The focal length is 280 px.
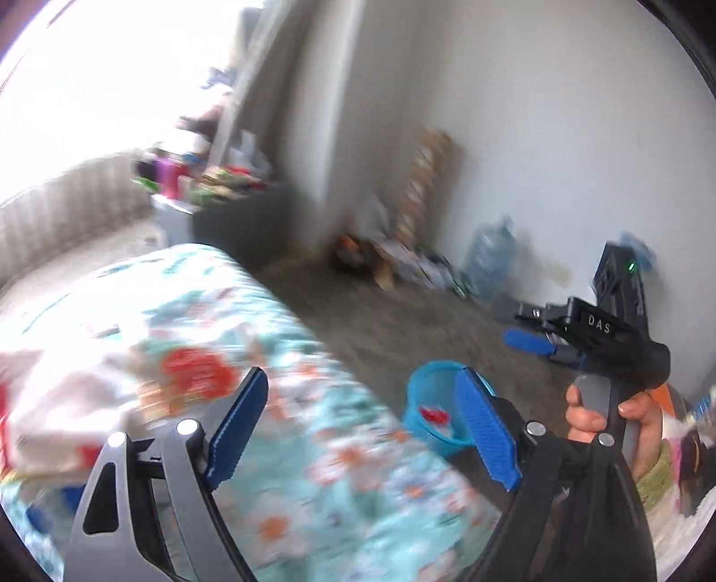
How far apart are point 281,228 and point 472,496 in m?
1.29

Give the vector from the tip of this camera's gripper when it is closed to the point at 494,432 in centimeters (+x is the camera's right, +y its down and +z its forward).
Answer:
(4.4, 0.7, -5.7)

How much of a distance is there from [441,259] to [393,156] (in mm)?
689

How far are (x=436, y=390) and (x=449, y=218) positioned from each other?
109.5 centimetres

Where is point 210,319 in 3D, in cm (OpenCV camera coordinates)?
(-16.9, 2.1, 28.0)

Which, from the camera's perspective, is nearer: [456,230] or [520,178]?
[520,178]

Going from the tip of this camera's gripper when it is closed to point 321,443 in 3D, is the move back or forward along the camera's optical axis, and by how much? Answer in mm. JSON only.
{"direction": "forward", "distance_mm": 74}

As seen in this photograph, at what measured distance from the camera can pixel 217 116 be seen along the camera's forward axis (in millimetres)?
1077

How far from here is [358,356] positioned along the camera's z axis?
3.146 feet

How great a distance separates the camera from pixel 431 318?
120.8 centimetres

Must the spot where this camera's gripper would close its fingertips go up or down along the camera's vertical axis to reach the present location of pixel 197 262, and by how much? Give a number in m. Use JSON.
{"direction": "up", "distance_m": 0.094}

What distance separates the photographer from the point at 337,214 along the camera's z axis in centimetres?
136.4

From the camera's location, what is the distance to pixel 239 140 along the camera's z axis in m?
1.04

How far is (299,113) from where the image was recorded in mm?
1078

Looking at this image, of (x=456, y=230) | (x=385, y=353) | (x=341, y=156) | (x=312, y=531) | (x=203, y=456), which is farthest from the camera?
(x=456, y=230)

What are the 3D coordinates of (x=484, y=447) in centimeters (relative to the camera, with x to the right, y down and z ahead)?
(4.3, 4.9, 7.7)

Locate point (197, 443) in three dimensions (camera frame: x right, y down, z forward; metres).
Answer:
(-0.046, 0.040, 0.060)

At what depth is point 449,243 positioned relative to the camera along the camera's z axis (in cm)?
155.8

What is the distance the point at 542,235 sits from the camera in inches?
49.33

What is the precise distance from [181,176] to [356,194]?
2.940 ft

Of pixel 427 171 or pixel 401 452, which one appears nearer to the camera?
pixel 401 452

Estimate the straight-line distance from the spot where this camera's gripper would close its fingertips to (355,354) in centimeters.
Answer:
84.3

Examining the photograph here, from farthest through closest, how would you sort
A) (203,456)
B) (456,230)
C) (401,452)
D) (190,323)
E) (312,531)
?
(456,230) > (190,323) > (401,452) > (312,531) > (203,456)

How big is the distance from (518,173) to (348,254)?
1021 mm

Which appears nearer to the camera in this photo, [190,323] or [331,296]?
[190,323]

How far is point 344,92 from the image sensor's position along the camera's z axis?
3.075 ft

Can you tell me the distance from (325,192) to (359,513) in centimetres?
125.1
